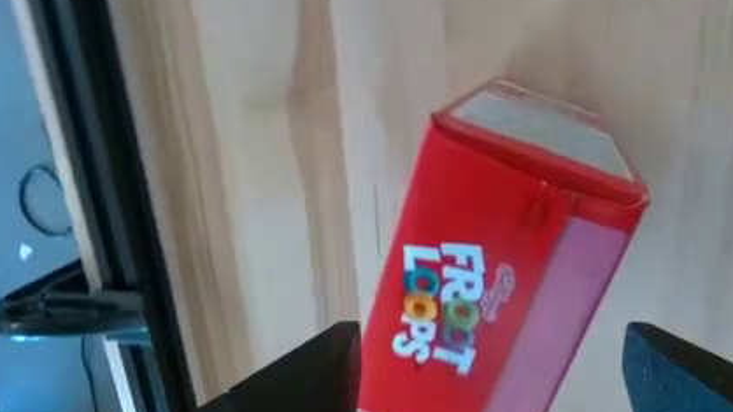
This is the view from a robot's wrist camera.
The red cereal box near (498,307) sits 0.3 in from the gripper's fingertips.
